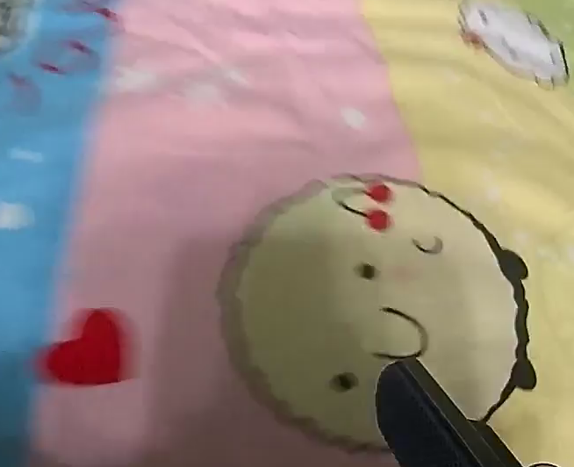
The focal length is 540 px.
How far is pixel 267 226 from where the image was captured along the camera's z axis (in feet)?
0.57

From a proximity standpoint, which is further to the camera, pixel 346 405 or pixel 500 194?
pixel 500 194

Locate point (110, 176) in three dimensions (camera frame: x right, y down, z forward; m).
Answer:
(-0.059, -0.019, 0.175)

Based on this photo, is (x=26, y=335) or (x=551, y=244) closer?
(x=26, y=335)

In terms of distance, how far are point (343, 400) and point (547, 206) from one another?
0.12 meters

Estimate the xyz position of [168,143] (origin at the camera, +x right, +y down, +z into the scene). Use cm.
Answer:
(-4.1, -3.2, 18.7)

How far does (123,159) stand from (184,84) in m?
0.04

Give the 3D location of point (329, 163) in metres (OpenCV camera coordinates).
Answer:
(0.016, -0.025, 0.195)

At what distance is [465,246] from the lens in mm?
186

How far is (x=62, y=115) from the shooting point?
18.7 cm

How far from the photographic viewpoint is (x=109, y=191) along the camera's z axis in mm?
172

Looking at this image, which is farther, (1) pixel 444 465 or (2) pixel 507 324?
(2) pixel 507 324

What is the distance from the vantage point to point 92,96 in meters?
0.19

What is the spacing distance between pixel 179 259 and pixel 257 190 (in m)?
0.04

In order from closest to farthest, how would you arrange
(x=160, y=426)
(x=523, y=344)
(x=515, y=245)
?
(x=160, y=426)
(x=523, y=344)
(x=515, y=245)

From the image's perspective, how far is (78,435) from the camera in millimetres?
127

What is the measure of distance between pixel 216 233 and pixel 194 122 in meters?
0.05

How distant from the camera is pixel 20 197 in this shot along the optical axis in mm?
164

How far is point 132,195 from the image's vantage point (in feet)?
0.57

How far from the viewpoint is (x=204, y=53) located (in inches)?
8.61

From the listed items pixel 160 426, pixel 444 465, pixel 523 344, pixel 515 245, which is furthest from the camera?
pixel 515 245

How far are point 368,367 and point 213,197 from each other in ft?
0.24

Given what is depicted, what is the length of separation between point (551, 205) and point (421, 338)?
9.2 cm
